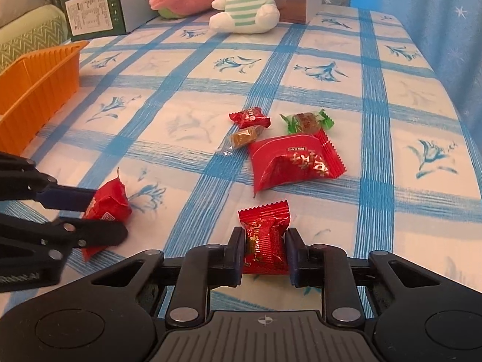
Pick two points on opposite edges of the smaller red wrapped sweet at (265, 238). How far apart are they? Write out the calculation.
Physical size ≈ 3.7 cm
Edge pixels: (263, 205), (269, 274)
Size in the image = √((269 - 263)² + (274 - 205)²) = 69 px
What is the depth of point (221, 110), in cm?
27.3
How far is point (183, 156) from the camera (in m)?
0.233
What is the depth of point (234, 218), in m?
0.190
